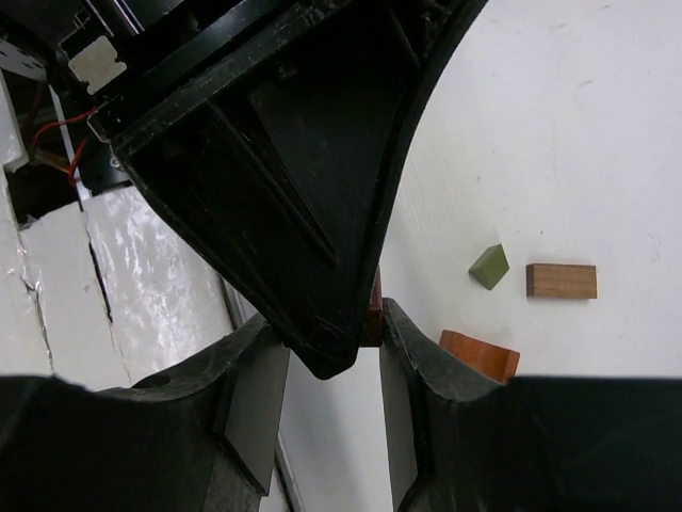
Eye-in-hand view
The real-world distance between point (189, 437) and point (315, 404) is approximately 312 mm.
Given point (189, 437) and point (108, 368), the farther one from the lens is point (108, 368).
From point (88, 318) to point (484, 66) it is 423 mm.
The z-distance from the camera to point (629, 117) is 410 mm.
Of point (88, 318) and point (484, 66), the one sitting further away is point (484, 66).
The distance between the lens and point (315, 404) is 352 mm.
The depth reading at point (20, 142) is 361 mm.
